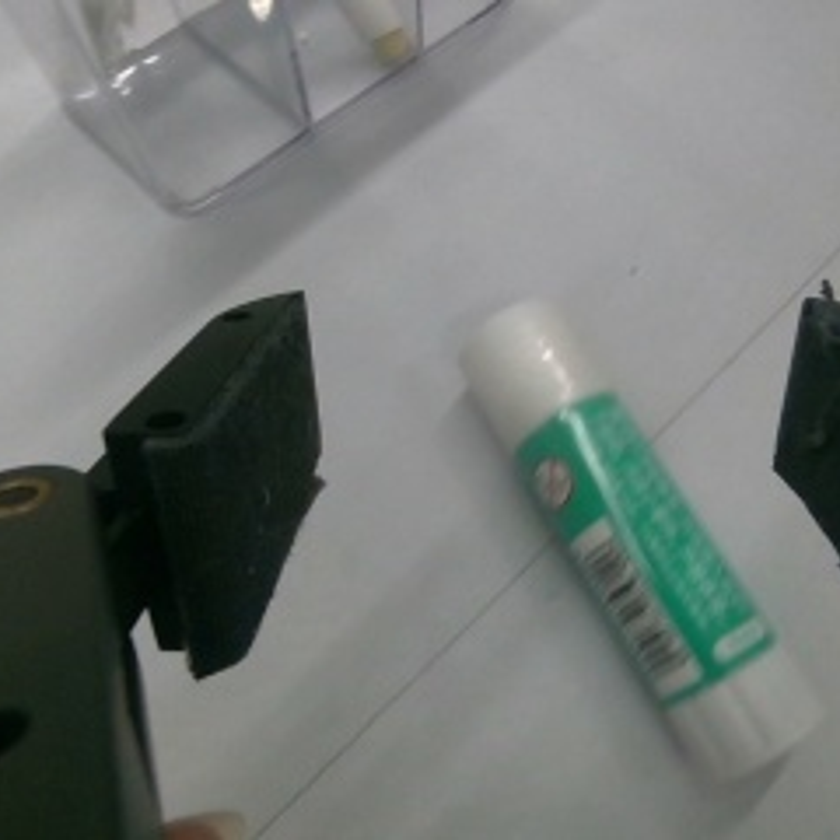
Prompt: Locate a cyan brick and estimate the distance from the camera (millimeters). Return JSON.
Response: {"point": null, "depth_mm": null}

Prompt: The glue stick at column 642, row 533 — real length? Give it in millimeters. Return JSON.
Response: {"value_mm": 97}

